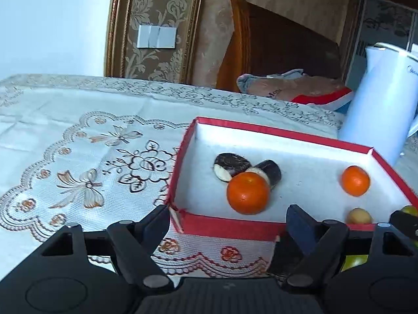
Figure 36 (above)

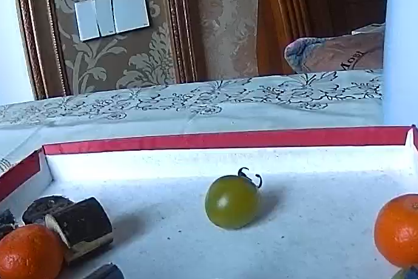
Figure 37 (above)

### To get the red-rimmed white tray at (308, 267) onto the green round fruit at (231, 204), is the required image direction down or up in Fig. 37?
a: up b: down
a

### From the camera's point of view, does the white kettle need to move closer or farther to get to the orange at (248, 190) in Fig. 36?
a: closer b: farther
a

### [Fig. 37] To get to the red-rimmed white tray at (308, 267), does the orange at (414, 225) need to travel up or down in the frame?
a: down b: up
a

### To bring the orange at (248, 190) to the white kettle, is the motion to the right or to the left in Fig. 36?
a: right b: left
a

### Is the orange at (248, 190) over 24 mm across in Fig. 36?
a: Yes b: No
a

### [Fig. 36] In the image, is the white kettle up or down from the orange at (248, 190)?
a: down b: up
b

